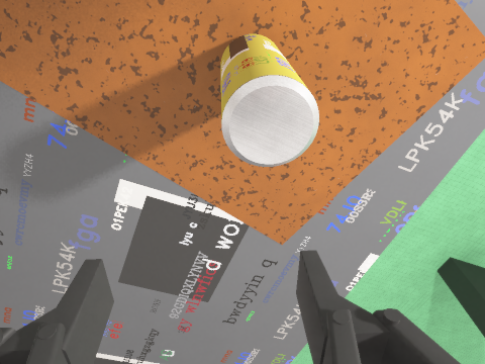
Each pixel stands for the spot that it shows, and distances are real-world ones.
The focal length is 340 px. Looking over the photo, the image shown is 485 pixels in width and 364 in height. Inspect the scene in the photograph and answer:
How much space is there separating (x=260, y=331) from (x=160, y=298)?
6.11 inches

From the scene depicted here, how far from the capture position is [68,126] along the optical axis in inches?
12.34

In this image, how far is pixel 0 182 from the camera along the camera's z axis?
341 millimetres

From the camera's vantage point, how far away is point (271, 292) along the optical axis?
0.45 metres

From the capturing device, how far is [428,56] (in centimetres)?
29.8

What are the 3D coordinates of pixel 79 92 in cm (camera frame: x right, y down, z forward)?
(-14.4, -7.9, 29.6)

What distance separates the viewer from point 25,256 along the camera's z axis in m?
0.40

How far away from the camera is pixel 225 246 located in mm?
404

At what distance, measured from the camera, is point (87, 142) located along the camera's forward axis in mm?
323

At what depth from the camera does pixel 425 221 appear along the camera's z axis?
129.6cm

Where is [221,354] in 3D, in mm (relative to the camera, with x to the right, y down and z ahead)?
(-31, 261, 522)

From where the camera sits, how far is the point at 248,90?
169 mm

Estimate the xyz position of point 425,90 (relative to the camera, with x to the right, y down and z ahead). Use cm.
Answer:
(16.9, -8.5, 31.4)

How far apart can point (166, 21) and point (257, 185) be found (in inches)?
7.00

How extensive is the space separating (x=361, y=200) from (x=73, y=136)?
0.31m
